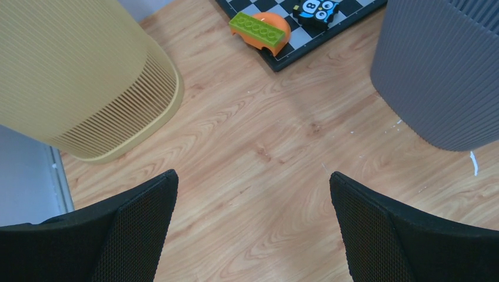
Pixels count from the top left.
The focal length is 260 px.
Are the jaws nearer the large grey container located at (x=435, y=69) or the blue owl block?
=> the large grey container
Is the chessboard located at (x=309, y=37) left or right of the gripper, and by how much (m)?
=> right by 0.089 meters
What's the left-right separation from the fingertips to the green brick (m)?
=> left by 0.024 meters
